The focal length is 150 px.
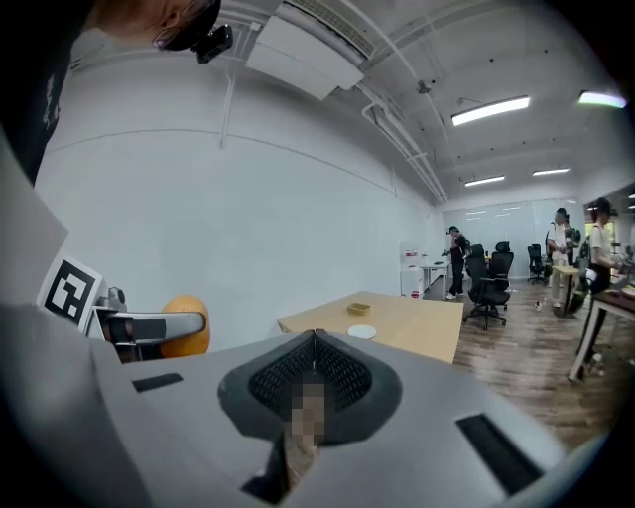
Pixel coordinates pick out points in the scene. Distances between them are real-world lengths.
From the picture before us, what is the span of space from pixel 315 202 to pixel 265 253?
23.46 inches

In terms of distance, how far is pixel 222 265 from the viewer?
0.789m

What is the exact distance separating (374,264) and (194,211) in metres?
1.755

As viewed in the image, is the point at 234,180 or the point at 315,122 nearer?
the point at 234,180

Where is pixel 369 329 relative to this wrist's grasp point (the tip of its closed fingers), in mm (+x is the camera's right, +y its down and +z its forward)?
(282, 349, 624)

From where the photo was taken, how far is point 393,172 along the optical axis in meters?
2.259

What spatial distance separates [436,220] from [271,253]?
17.707 feet

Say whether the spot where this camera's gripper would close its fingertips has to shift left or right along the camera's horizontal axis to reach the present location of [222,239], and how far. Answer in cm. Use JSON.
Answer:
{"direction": "left", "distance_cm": 55.2}

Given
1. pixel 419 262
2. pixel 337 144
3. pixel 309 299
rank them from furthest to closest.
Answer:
pixel 419 262, pixel 337 144, pixel 309 299

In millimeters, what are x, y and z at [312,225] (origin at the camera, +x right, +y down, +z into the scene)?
(-48, -234, 1190)

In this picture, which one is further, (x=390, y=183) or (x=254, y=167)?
(x=390, y=183)

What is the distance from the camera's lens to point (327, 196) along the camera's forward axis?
51.54 inches

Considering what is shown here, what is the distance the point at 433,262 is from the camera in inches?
147.38

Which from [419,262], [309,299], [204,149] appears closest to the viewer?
[204,149]

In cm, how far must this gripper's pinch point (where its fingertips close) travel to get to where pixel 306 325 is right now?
86.2

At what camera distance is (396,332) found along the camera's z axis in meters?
0.667

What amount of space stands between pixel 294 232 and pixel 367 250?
0.928m

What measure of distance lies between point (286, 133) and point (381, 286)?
6.428 feet

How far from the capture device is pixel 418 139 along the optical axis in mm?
2407

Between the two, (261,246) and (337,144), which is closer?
(261,246)

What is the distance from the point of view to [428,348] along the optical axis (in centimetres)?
48.7

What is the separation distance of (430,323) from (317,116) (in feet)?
6.756

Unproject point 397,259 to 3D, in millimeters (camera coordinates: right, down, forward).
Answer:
(1215, 72, 2142)

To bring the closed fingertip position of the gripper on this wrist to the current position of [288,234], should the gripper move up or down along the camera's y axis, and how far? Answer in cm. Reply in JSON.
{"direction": "up", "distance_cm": 19.8}

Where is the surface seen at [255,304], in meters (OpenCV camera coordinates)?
(-0.402, 0.317, 0.898)

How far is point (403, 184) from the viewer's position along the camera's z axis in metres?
2.518

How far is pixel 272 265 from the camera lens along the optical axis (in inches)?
38.58
